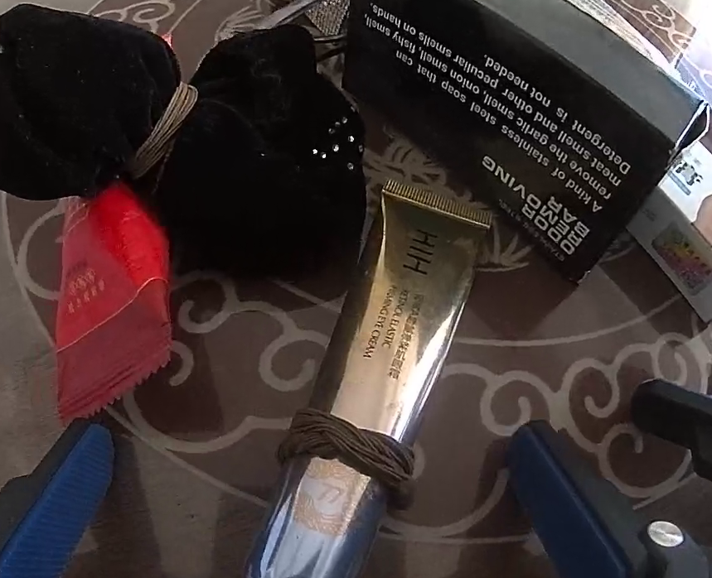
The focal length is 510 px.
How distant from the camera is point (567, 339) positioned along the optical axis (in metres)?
0.13

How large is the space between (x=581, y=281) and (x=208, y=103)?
0.367 feet

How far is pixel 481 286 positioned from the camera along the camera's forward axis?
13.6cm

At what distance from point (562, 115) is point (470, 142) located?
0.03m

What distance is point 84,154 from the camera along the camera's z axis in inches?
3.71

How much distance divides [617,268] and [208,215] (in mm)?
119

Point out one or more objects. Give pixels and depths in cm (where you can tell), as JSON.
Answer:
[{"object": "glossy red sachet", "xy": [113, 297], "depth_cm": 9.4}, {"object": "brown hair tie", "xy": [349, 447]}, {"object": "black velvet pouch", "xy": [84, 103], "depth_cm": 9.1}, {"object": "cream tube", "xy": [378, 364], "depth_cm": 10.8}, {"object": "black box", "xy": [519, 107], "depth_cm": 11.7}]

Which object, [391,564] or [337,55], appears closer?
[391,564]

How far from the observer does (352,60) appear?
0.15 m

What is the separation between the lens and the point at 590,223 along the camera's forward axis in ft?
0.40

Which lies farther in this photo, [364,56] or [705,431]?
[364,56]

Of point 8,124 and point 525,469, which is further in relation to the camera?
point 525,469

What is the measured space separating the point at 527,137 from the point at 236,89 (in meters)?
0.07

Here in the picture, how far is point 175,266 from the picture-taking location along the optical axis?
13.3 centimetres

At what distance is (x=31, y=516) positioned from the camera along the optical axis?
6.8cm

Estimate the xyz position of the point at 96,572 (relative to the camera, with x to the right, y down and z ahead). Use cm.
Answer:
(-5.9, 6.8, 9.5)

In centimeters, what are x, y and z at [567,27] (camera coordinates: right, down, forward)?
(5.4, -6.4, 10.7)

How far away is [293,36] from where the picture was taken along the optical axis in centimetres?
11.8
